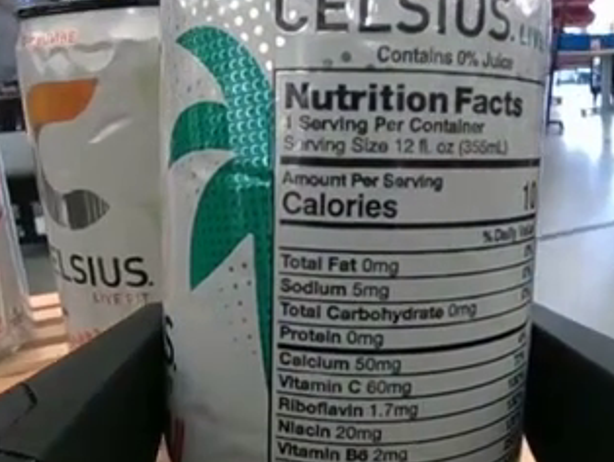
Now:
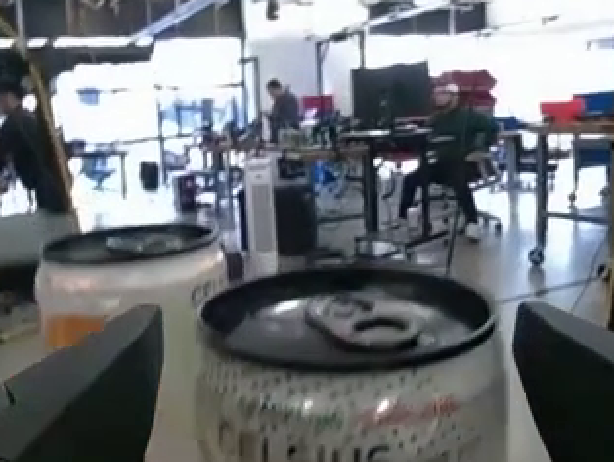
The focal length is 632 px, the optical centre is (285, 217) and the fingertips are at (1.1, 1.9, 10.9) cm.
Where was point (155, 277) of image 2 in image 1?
[149, 20]
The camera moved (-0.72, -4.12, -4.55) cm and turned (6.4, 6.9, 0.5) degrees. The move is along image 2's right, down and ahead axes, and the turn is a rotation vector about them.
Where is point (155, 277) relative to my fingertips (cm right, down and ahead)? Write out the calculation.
Match in image 1: (149, 20)
Lens distortion: small
Corrected for the turn = (149, 20) rotated by (-6.4, -6.9, -0.5) degrees = (70, 92)
Disparity in y = 92 - 277 = -185 px
Pixels from centre = 92 - 217 = -125 px
Depth = (focal length · move down - pixels from centre · move ahead) / disparity = (632 · (-4.12) - (-125) · (-4.55)) / (-185) = (-2603.84 - 568.75) / (-185) = -3172.59 / (-185) = 17.1 cm
Right of the camera = (x - centre x) · depth / focal length = (155 - 285) · 17.1 / 632 = -3.5 cm
Down from the camera = (y - centre y) · depth / focal length = (277 - 217) · 17.1 / 632 = 1.6 cm
From the fingertips = (right, down, depth) - fingertips = (-3.5, 1.6, 17.1) - (1.1, 1.9, 10.9) = (-4.6, -0.3, 6.2) cm
Would closing now pinch that exact spot? no
